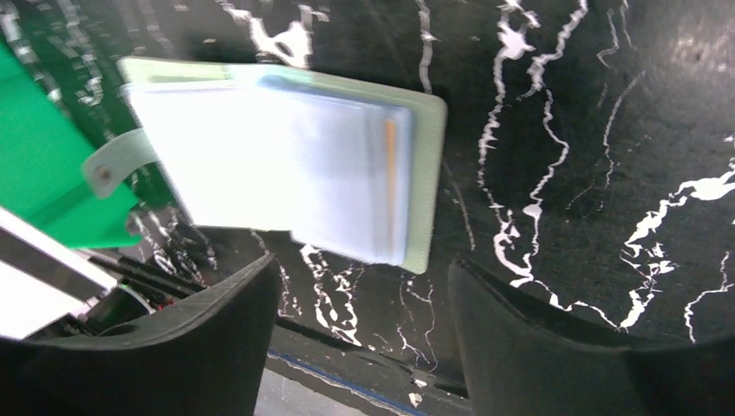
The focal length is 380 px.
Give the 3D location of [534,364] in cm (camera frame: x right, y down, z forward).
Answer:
(3.3, 3.1, 7.5)

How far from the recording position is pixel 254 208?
0.23 metres

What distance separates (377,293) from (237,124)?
0.14 m

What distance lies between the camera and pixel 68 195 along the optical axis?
0.891 feet

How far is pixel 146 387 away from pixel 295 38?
0.14 metres

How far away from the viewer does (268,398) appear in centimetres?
57.2

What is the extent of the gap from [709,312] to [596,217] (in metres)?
0.06

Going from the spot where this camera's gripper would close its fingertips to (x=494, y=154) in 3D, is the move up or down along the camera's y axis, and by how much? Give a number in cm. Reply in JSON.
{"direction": "up", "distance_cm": 4.0}

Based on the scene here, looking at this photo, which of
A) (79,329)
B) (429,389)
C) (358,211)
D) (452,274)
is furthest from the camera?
(79,329)

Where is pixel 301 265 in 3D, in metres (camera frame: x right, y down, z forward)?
(-0.049, 0.039, 0.273)

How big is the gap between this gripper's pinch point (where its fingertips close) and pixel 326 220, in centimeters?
5.5

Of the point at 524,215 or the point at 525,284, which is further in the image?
the point at 525,284

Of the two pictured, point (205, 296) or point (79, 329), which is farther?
point (79, 329)

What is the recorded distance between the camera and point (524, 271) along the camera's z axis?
182mm

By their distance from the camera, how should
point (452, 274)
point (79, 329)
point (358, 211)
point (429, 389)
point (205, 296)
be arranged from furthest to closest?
1. point (79, 329)
2. point (429, 389)
3. point (358, 211)
4. point (452, 274)
5. point (205, 296)

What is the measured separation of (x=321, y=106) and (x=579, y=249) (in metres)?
0.12

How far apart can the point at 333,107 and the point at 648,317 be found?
0.17m

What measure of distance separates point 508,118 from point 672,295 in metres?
0.10

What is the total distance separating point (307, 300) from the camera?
11.94 inches

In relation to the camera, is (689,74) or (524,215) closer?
(689,74)

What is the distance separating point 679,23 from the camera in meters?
0.10

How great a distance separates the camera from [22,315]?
17.3 cm

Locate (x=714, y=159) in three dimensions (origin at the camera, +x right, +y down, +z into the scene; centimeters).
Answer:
(10.9, -1.7, 11.7)

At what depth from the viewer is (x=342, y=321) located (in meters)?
0.30

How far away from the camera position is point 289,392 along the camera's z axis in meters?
0.49

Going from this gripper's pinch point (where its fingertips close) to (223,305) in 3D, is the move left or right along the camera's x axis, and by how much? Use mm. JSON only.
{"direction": "left", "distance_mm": 28}

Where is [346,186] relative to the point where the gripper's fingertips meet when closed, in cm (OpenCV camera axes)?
(-0.3, -3.0, 2.9)
